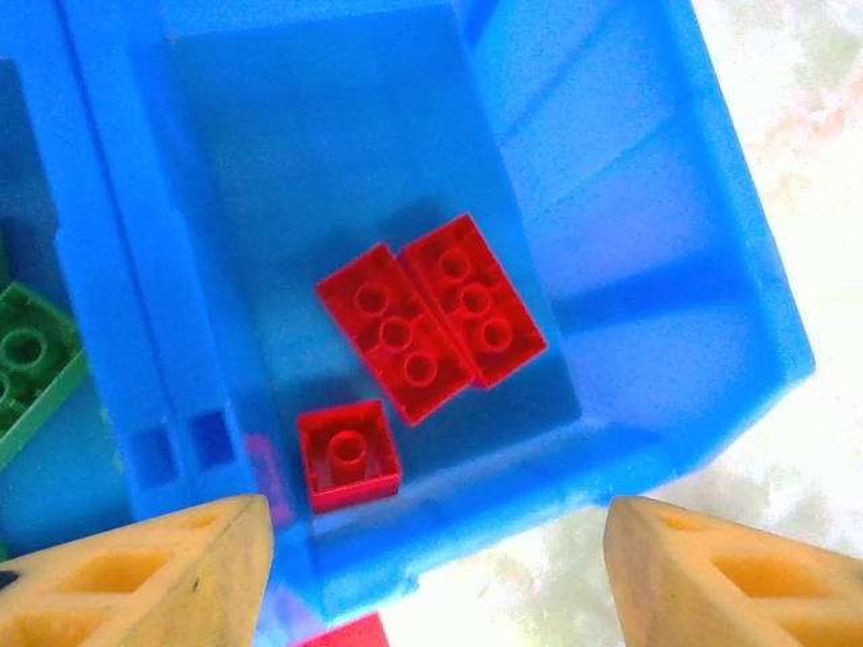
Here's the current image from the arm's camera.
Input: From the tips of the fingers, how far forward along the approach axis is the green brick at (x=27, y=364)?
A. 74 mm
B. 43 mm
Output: A
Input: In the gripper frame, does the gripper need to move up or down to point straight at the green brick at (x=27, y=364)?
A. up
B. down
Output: B
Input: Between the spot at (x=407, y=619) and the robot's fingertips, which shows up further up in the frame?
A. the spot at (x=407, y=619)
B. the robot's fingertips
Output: B
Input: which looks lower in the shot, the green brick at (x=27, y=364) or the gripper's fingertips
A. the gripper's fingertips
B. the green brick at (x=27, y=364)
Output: A
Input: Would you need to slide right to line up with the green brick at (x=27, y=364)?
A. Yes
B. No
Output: B
